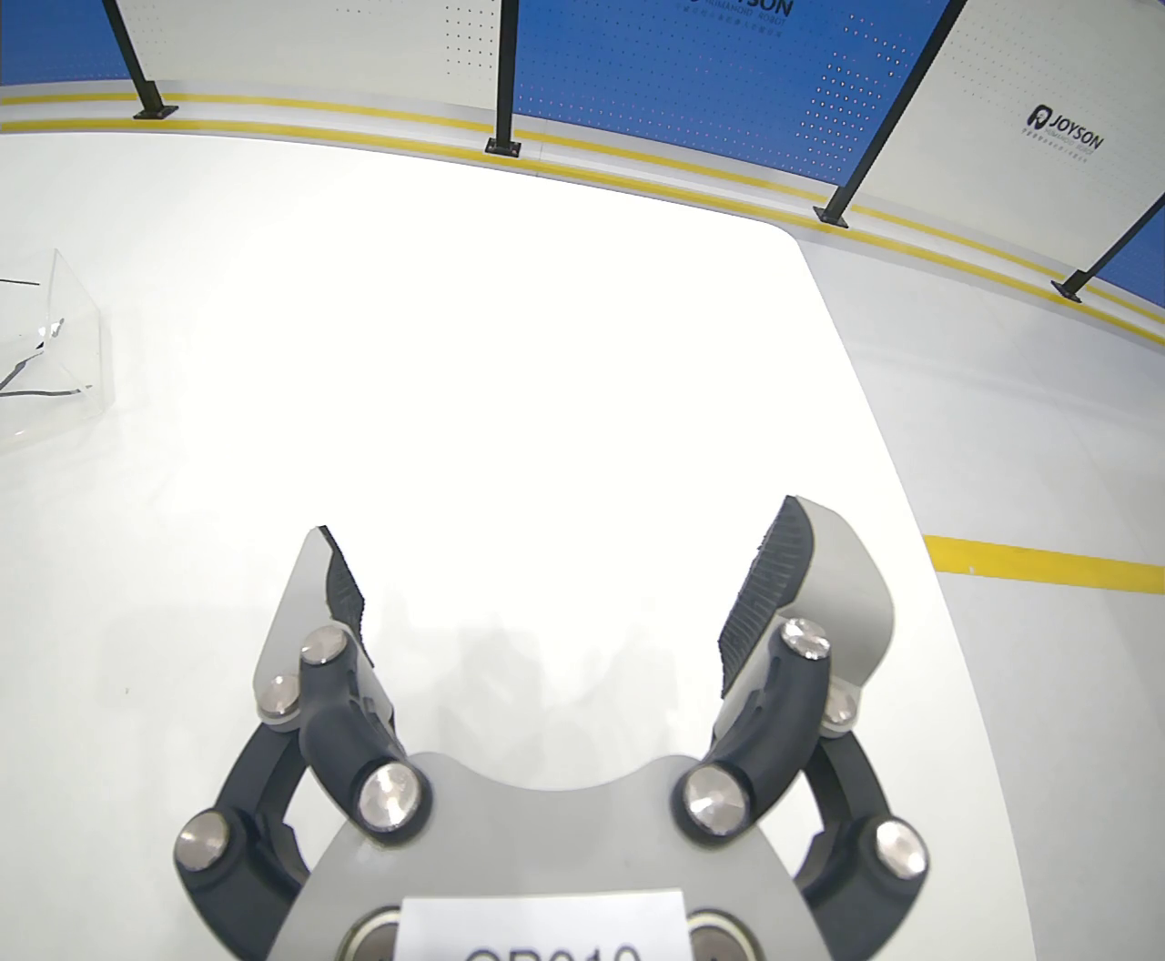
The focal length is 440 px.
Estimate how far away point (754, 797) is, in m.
0.061
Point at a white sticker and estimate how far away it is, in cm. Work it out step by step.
Pixel: (543, 924)
Endpoints: (398, 925), (687, 925)
Size in pixels = 687 - 398 = 289 px
Real size: about 3.3 cm
Distance = focal length * real size / size in pixels = 440 * 3.3 / 289 = 5.0 cm
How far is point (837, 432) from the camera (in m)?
0.277
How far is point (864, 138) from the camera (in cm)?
147.0
